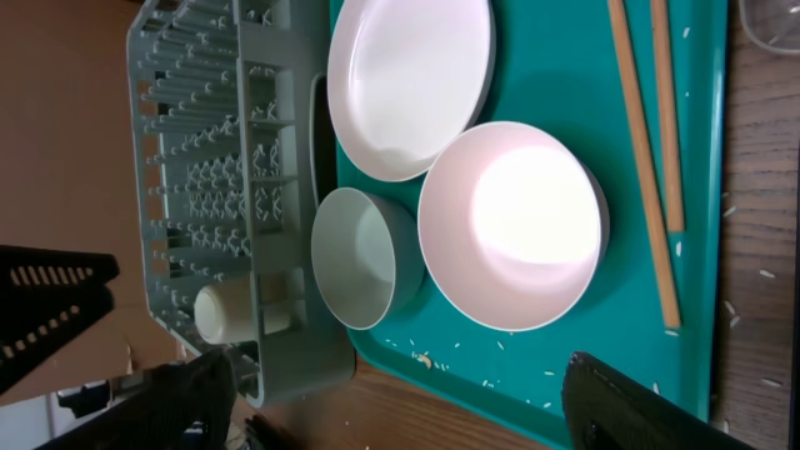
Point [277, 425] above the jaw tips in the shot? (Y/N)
N
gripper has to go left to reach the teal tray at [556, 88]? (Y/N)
N
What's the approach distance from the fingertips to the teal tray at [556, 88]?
18.8 centimeters
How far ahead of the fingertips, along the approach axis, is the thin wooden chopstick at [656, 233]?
11.8 centimeters
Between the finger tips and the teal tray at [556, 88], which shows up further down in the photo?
The finger tips
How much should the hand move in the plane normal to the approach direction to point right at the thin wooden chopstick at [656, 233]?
Right 13.5 centimeters / down 2.0 centimeters
